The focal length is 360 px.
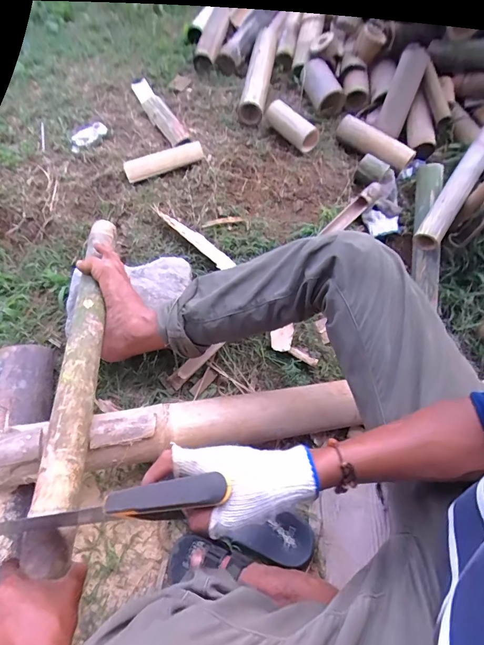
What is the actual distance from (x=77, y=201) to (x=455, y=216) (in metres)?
0.878

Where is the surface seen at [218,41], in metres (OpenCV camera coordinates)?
(-0.069, -0.833, 1.054)

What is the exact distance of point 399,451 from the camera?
0.348 meters

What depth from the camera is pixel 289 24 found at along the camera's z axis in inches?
43.00

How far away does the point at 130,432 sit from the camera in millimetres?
557

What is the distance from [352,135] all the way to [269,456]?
90.0 cm

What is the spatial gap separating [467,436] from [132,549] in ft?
1.863

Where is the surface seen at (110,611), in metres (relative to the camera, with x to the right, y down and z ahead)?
(-0.215, 0.473, 0.582)

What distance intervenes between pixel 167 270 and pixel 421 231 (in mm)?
537

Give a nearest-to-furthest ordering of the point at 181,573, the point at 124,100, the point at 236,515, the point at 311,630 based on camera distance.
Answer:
the point at 311,630
the point at 236,515
the point at 181,573
the point at 124,100

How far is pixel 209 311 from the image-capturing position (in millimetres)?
587

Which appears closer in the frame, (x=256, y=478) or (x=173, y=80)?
(x=256, y=478)

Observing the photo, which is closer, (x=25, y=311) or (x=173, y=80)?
(x=25, y=311)

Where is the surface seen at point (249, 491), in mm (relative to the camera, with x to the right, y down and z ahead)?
(7, 155, 327)

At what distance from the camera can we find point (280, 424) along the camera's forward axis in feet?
2.047

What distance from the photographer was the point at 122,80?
1.091 m

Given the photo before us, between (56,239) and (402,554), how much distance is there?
911 millimetres

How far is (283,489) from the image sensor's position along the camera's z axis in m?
0.331

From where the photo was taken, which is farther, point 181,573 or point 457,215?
point 457,215

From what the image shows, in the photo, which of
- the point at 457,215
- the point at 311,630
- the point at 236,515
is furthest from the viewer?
the point at 457,215

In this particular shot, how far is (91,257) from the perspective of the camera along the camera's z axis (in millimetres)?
698

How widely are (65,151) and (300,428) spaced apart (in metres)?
0.913

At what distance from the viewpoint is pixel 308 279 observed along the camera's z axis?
52.7 cm
